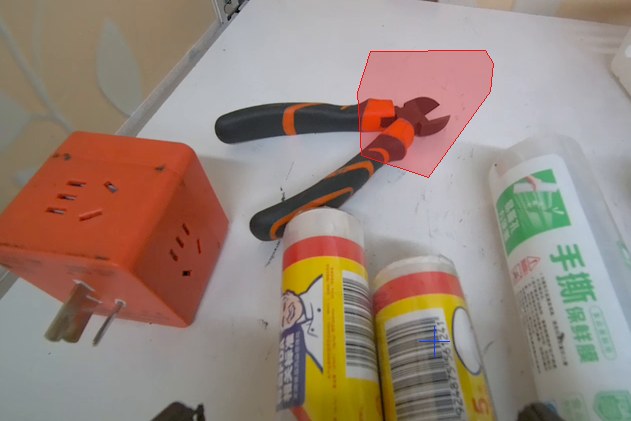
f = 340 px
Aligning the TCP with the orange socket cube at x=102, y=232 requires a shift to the left.
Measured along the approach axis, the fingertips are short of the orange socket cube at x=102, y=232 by 0.046m.
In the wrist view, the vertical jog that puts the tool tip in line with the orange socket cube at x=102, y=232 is 0.032m up.
